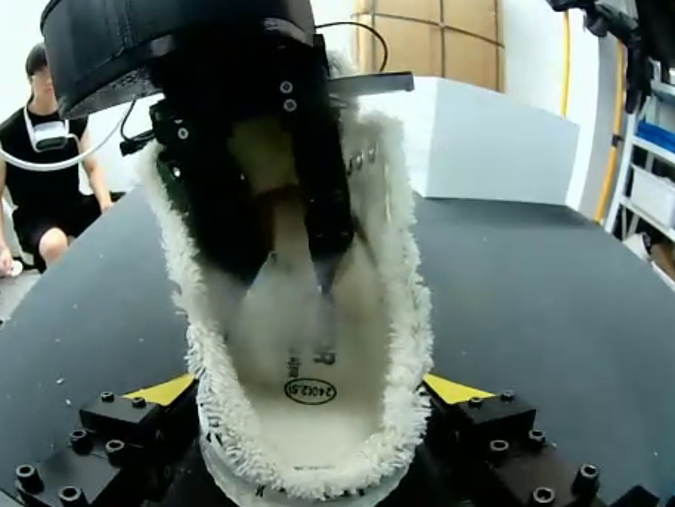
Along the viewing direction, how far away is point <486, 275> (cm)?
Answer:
21.3 cm
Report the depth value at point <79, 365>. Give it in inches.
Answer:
4.3 in
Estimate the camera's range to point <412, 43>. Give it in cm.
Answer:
118.4 cm
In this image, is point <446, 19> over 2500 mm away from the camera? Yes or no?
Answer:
no
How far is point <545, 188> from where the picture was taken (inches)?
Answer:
15.5 in
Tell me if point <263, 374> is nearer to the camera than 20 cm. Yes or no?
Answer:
yes
